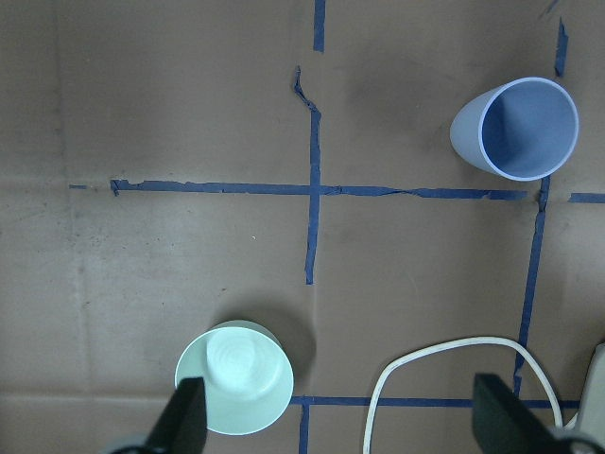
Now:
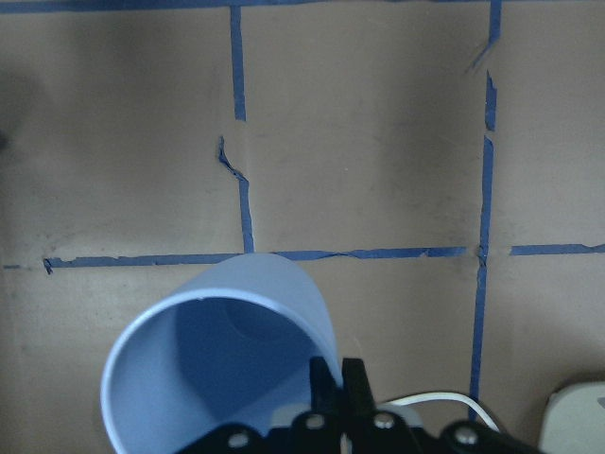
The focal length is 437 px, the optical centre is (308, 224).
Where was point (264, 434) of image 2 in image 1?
moved
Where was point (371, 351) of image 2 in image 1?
[427, 291]
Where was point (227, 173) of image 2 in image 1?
[300, 104]
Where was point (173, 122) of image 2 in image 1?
[252, 49]
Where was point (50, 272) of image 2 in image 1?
[116, 194]
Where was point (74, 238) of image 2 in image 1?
[143, 161]
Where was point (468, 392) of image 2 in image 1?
[517, 339]
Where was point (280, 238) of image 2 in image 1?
[346, 172]
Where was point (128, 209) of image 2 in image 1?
[200, 134]
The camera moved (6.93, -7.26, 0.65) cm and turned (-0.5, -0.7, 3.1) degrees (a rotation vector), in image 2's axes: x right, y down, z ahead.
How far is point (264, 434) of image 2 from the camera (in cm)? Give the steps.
Same point in image 1: it moved, so can't triangulate
Depth by eye ≈ 17.8 cm
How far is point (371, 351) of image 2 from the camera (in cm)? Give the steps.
Same point in image 1: (427, 291)
Lens distortion: small
Without the rotation = (427, 291) rotated by (0.5, 0.7, -3.1) degrees = (436, 281)
Parallax in y = 281 − 351 = -70 px
Pixels from centre = 281 − 224 = 57 px
Depth = (focal length × move down − pixels from centre × move ahead) / parallax = (437 × (-7.26) − 57 × 0.65) / (-70) = (-3172.62 − 37.05) / (-70) = -3209.67 / (-70) = 45.9 cm
